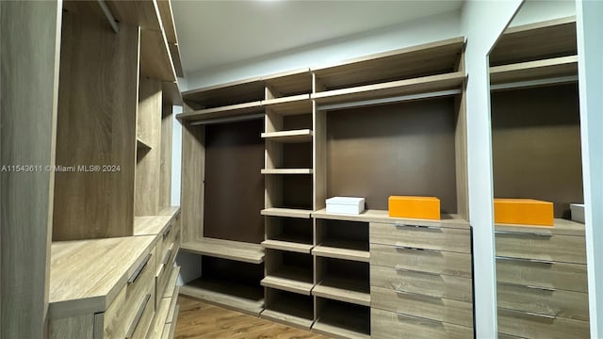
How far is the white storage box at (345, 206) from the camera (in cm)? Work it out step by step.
Endpoints: (325, 204), (365, 206)
True size ~ 30.6 cm
Size in pixels = sqrt((365 - 325)**2 + (206 - 204)**2) = 40 px
Focal length ~ 230 px
Depth = focal length * true size / size in pixels = 230 * 30.6 / 40 = 175.9 cm
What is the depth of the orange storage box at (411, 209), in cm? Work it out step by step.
Endpoints: (387, 206), (440, 208)
True size ~ 35.6 cm
Size in pixels = sqrt((440 - 387)**2 + (208 - 206)**2) = 53 px
Depth = focal length * true size / size in pixels = 230 * 35.6 / 53 = 154.5 cm
